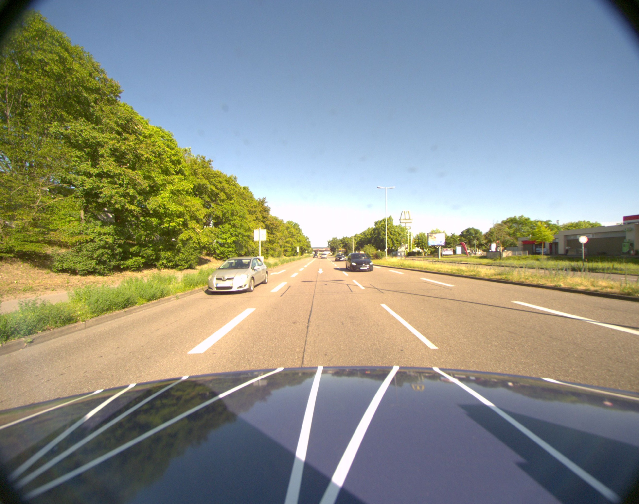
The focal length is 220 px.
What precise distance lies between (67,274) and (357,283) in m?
13.4

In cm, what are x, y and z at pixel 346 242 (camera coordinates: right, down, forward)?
(768, -369, 6625)

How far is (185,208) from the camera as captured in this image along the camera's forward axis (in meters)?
16.0

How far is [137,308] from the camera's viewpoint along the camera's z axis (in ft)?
22.0

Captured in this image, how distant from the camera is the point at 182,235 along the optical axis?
15.2 m

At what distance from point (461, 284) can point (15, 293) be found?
17344mm

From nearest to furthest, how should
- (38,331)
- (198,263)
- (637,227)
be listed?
(38,331) < (198,263) < (637,227)

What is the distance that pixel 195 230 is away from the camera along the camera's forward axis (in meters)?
16.7

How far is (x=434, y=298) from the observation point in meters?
7.82

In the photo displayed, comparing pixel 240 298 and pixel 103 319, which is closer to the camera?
pixel 103 319

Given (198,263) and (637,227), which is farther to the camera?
(637,227)

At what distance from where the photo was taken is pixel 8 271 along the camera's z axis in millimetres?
8544

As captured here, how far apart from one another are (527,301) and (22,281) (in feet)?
58.2

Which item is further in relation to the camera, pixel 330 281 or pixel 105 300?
pixel 330 281

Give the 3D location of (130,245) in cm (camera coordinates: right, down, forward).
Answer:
(-1090, -49, 1283)

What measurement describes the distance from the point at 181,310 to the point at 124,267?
781 centimetres

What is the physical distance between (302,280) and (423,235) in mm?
68552

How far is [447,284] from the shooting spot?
1077 cm

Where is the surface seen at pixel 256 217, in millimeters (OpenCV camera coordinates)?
(-10118, -5772, 35069)

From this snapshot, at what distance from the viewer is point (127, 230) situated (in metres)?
11.5

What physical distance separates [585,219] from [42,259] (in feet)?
328

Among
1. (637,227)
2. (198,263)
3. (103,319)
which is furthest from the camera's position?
(637,227)

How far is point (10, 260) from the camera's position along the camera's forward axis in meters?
9.04
